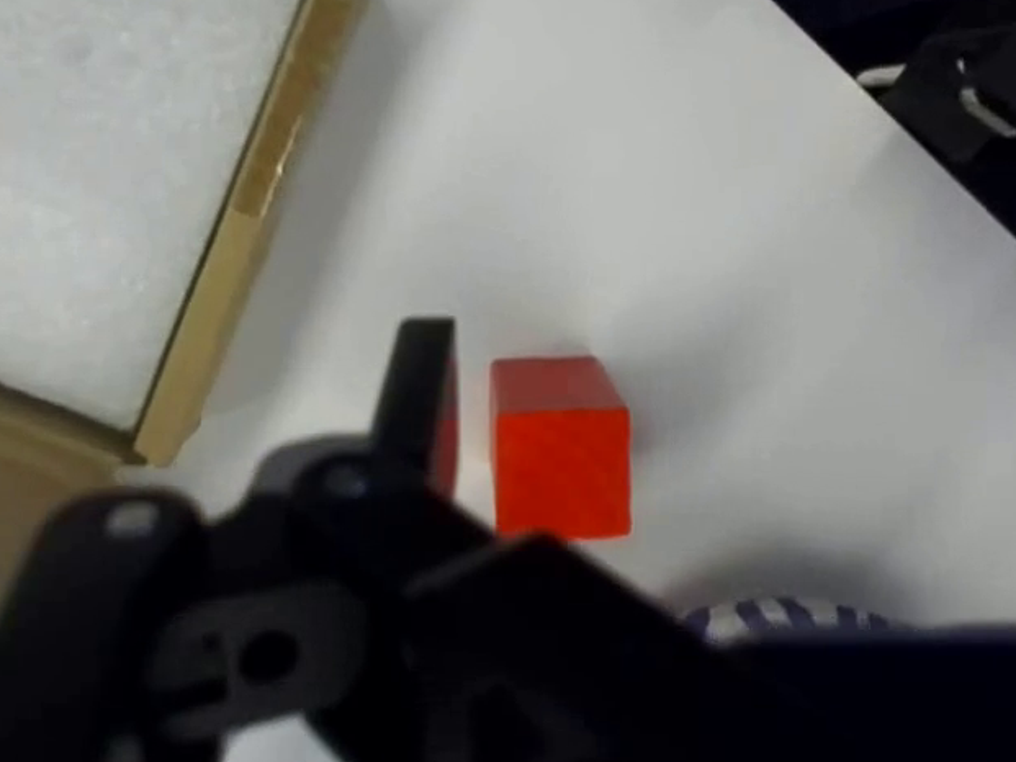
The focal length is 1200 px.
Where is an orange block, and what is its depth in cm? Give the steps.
Position in the image: (560, 414)
Edge pixels: (491, 449), (628, 447)
Size in the image = √((628 − 491)² + (449 − 447)²) = 137 px
Real size ≈ 3.1 cm
Depth = focal length × real size ÷ size in the image = 1200 × 3.1 ÷ 137 = 27.2 cm
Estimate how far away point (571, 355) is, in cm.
32.2
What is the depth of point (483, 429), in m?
0.320
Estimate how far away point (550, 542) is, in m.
0.099
